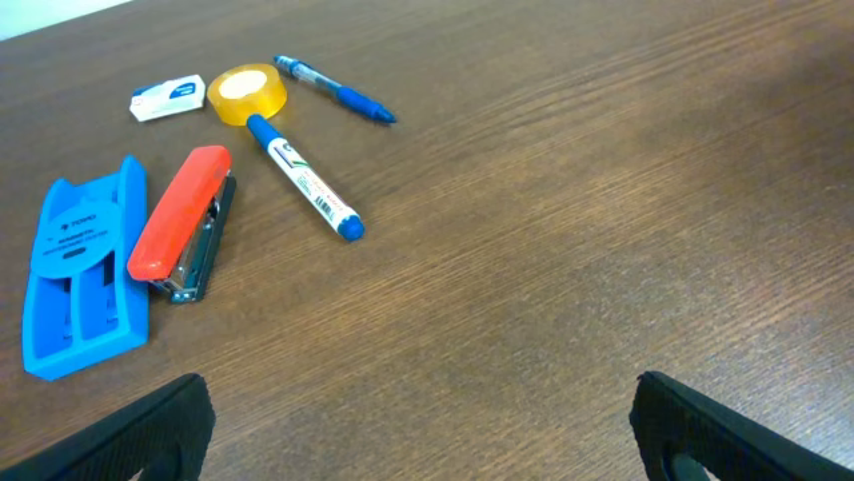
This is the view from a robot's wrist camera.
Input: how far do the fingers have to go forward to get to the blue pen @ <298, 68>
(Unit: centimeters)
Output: Roughly 30.5 centimeters.
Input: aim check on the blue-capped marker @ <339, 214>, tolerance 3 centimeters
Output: No.
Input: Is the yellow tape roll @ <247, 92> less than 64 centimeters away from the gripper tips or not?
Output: Yes.
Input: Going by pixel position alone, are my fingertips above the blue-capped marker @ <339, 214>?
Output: No.
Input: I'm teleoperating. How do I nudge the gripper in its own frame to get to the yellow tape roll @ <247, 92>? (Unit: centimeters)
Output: 13.4 centimeters left / 3.0 centimeters up / 26.5 centimeters forward.
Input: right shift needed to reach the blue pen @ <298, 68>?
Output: No.
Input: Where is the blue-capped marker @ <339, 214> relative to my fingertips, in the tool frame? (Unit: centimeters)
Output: 5.0 centimeters left / 2.4 centimeters down / 16.0 centimeters forward.
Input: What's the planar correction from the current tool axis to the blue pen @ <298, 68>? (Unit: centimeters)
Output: 10.5 centimeters left / 4.4 centimeters up.
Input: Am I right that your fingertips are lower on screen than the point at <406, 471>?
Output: No.
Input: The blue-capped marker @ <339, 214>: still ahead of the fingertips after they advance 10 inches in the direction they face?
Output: No.
